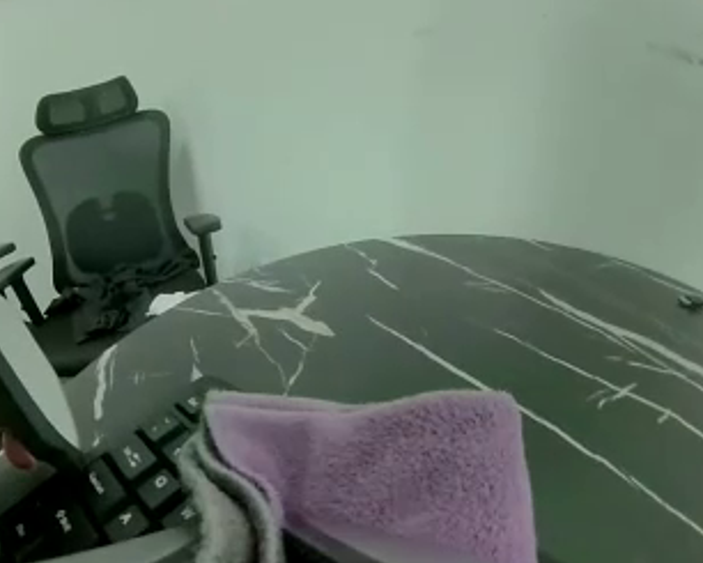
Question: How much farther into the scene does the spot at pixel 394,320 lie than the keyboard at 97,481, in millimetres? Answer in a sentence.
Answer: It's 174 millimeters deeper.

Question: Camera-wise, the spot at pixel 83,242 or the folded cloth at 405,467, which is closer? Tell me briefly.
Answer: the folded cloth at 405,467

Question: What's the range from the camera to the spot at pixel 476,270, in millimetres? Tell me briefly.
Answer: Estimated at 380 millimeters.

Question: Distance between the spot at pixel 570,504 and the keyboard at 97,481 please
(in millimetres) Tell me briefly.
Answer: Somewhere around 217 millimeters.

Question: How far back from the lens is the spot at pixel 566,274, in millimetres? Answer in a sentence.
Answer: Its depth is about 388 millimeters.

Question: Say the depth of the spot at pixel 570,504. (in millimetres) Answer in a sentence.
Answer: The camera is 136 millimeters from the spot at pixel 570,504.

